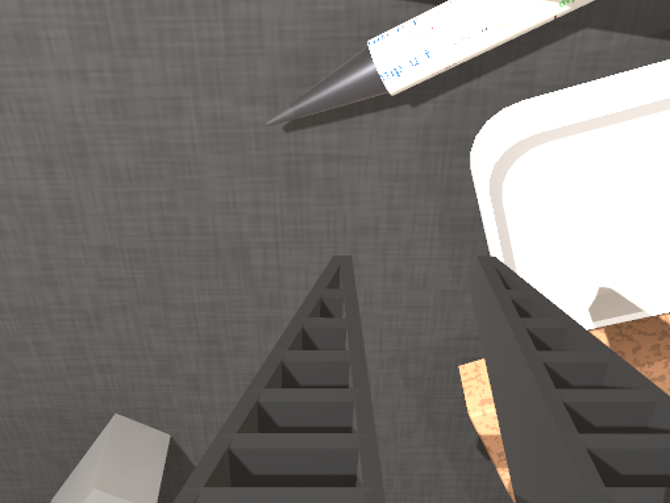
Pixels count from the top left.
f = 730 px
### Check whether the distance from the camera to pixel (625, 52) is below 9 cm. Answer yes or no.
No.

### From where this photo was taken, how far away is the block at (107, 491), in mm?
260 mm.

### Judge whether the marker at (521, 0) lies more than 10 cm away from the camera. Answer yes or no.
Yes.

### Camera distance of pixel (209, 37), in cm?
19.3 cm.

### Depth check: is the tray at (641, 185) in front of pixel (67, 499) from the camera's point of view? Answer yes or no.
Yes.

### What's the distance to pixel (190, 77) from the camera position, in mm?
200 mm.

